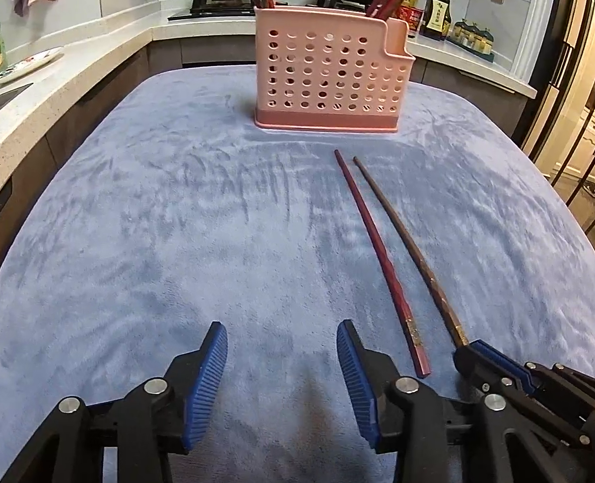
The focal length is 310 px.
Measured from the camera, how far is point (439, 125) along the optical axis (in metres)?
0.413

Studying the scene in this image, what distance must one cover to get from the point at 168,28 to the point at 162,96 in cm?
39.6

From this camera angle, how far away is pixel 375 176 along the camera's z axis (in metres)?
0.297

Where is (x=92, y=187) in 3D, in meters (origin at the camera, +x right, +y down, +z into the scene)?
(-0.204, -0.055, 0.252)

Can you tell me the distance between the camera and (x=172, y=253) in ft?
0.692

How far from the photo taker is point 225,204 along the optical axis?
0.250m

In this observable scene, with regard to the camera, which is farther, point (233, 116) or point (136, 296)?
point (233, 116)

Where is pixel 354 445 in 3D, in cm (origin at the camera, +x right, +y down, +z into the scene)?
(3.3, 11.1, 13.8)

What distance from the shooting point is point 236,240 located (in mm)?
226

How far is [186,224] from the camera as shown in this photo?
23.2 centimetres

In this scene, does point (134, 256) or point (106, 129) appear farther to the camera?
point (106, 129)

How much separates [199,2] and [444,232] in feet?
3.295

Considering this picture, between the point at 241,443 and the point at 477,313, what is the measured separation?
18.6cm

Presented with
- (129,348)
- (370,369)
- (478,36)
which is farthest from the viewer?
(478,36)

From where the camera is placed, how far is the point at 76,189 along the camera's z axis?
25.1 cm

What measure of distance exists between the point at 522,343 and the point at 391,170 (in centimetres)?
21.4

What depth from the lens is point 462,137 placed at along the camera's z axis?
0.399 m

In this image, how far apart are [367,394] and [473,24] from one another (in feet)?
5.066

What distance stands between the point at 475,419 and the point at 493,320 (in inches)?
6.40

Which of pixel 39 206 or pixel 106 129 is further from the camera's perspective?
pixel 106 129

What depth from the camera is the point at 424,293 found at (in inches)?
8.22

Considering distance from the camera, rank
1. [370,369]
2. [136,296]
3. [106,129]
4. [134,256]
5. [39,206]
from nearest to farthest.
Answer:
[370,369] → [136,296] → [134,256] → [39,206] → [106,129]

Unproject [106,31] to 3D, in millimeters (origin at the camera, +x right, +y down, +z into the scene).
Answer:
(-503, -573, 556)
